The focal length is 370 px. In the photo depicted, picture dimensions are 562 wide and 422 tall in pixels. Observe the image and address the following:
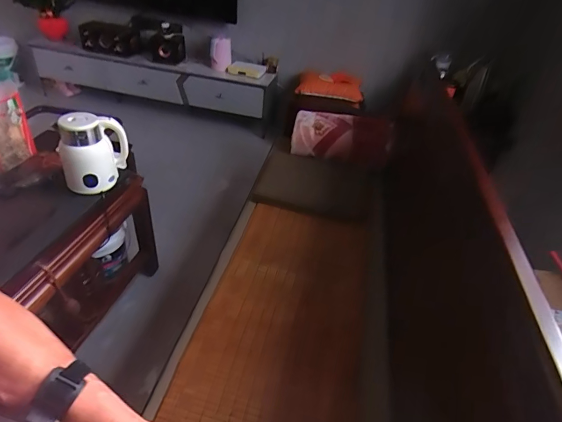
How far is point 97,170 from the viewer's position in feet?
3.860

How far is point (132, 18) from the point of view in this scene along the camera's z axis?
242.4cm

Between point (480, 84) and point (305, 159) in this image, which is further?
point (480, 84)

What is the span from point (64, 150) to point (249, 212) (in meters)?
0.716

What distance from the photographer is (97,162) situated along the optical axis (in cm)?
116.3

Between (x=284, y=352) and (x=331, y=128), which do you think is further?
(x=331, y=128)

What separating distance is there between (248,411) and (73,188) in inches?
33.83

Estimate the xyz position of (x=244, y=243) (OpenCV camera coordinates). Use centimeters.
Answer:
(-13.8, 12.2, 140.8)

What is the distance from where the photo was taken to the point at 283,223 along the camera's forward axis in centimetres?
160.4

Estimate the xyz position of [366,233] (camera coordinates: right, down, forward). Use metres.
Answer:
(0.398, 0.105, 1.740)

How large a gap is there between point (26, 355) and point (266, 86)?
2.437 metres

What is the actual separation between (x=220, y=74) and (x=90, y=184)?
5.459 feet

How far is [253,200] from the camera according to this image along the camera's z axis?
1537 millimetres

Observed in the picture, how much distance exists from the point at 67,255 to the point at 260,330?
0.625m

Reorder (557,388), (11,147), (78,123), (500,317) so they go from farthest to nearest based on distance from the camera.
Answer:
(11,147) → (78,123) → (500,317) → (557,388)

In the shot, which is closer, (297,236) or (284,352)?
(284,352)

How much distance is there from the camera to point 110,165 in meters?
1.210

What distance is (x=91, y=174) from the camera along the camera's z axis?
46.26 inches

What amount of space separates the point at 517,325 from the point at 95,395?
998 mm

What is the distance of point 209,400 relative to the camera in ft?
3.140

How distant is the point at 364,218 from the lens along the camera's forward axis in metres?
1.746

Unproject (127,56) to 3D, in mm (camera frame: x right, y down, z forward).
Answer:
(-1034, -1043, 2530)

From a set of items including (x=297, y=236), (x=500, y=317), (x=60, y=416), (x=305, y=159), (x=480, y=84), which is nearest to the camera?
(x=60, y=416)
